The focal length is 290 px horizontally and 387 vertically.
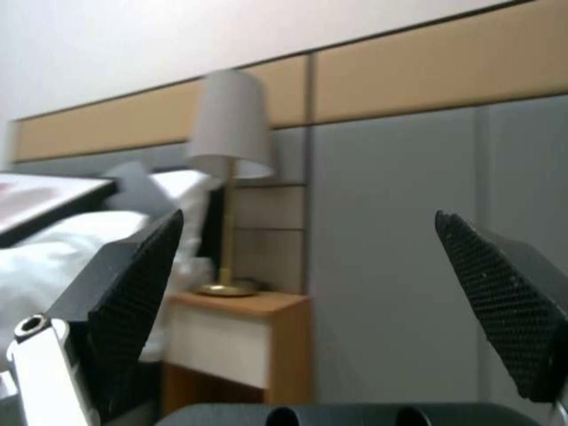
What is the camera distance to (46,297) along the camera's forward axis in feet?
1.49

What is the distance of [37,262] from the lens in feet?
1.49
